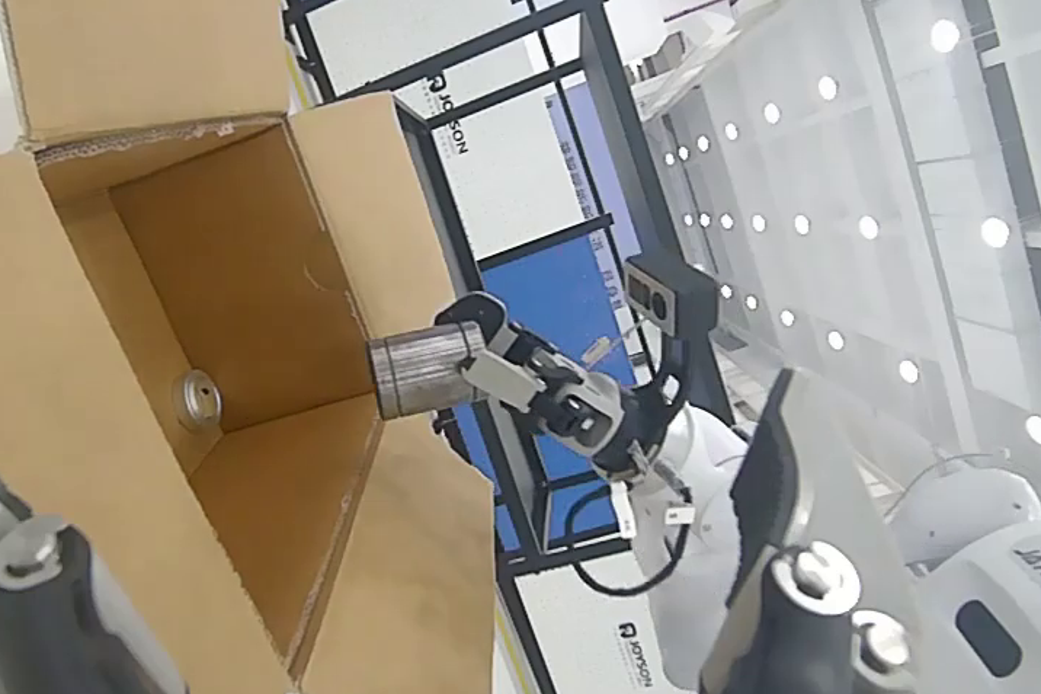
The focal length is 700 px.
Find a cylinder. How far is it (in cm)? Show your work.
Pixel: (409, 368)
Endpoints: (374, 380), (474, 360)
Size in the image = √((474 − 374)² + (380 − 360)²) = 102 px
True size ≈ 6.0 cm
Distance = focal length × true size / size in the image = 700 × 6.0 / 102 = 41.2 cm
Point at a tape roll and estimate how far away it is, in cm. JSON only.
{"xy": [197, 402], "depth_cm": 55.0}
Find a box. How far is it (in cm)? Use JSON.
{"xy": [135, 300], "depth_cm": 52.6}
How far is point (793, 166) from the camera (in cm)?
565.7
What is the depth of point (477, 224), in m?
3.279
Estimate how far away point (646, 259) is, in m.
0.447
